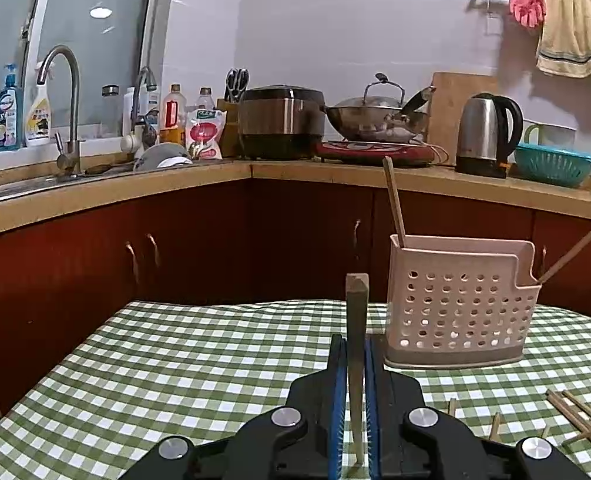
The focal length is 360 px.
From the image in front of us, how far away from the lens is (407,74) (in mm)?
1229

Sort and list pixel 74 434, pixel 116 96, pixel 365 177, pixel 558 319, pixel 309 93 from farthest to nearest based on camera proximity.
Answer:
pixel 116 96, pixel 309 93, pixel 365 177, pixel 558 319, pixel 74 434

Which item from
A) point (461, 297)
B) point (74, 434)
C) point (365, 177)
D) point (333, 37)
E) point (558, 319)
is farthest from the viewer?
point (333, 37)

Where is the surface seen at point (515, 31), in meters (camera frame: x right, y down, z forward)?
(0.750, -0.779, 0.973)

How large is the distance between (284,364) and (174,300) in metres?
0.470

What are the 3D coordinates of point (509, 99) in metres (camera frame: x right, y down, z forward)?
(0.535, -0.377, 0.770)

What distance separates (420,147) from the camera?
3.204 ft

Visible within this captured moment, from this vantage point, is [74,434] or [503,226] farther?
[503,226]

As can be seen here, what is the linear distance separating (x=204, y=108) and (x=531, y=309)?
1.174 m

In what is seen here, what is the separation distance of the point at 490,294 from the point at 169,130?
1.135 metres

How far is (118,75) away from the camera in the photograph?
4.239ft

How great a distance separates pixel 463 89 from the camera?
111.0 centimetres

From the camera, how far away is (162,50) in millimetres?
1267

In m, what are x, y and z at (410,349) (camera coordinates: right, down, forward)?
(0.129, 0.126, 0.386)

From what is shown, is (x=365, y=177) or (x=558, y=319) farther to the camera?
(x=365, y=177)

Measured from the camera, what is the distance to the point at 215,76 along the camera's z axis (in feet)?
5.047

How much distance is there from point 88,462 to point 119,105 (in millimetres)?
1342

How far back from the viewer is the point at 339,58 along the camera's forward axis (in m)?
1.353

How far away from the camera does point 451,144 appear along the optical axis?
3.773 ft

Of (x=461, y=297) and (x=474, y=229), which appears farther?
(x=474, y=229)

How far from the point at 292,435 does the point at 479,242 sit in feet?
1.314

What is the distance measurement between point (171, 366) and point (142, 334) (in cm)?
10.4

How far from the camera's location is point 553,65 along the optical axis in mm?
885
